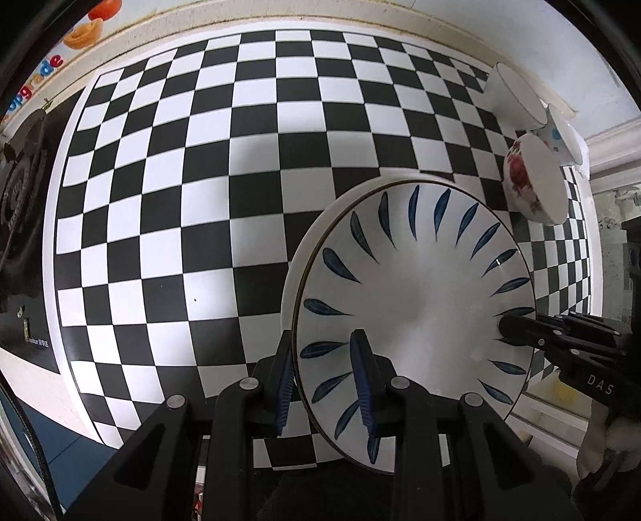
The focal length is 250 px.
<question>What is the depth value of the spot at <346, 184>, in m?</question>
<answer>I'd estimate 0.214 m.</answer>
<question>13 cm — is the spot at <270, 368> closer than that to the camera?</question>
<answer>yep</answer>
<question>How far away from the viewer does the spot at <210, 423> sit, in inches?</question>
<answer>The spot at <210, 423> sits about 2.4 in away.</answer>
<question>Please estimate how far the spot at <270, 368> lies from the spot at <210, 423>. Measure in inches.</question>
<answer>About 1.3 in.</answer>
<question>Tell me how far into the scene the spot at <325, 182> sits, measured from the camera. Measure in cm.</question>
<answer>I'd estimate 21.3 cm.</answer>
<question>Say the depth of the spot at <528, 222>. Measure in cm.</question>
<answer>The depth is 25.0 cm.</answer>
